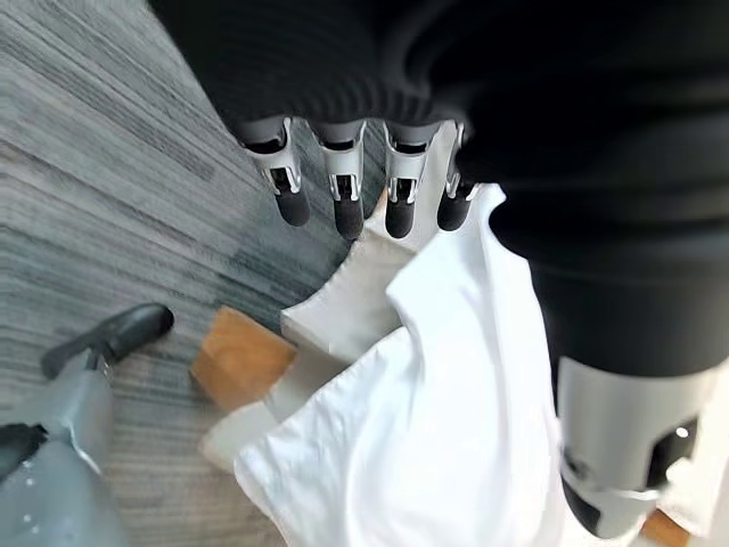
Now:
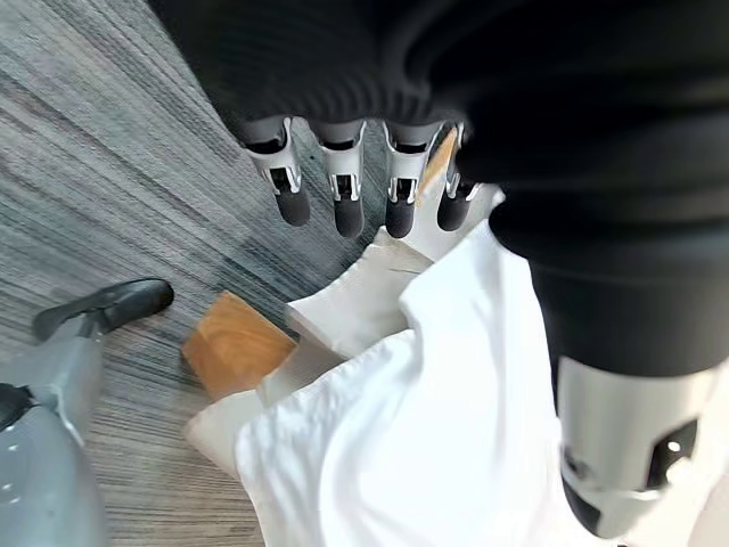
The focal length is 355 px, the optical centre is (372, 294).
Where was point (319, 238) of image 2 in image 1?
[313, 241]
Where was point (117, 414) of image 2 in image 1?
[136, 440]
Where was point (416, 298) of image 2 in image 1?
[405, 293]
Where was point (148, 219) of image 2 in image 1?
[136, 246]
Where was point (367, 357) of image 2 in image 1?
[361, 357]
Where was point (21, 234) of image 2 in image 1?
[15, 279]
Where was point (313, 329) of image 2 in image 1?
[309, 335]
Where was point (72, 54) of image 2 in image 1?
[35, 95]
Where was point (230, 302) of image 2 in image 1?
[230, 317]
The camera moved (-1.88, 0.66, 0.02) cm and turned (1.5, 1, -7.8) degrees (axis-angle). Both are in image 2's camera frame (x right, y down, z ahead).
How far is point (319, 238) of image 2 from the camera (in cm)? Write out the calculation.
Same point in image 1: (313, 241)
Lens distortion: small
Corrected for the turn = (313, 241) rotated by (-1.5, -1, 7.8) degrees = (314, 242)
Parallax in x = 314 − 319 = -5 px, too small to triangulate
Depth ≈ 73.2 cm
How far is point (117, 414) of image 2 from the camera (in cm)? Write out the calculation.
Same point in image 1: (136, 440)
Lens distortion: small
Corrected for the turn = (136, 440) rotated by (-1.5, -1, 7.8) degrees = (106, 418)
Parallax in x = 106 − 117 = -11 px
Pixels from centre = 106 − 372 = -266 px
Depth = (focal length × move right − pixels from centre × move ahead) / parallax = (355 × (-1.88) − (-266) × 0.02) / (-11) = (-667.4 − (-5.32)) / (-11) = -662.08 / (-11) = 60.2 cm
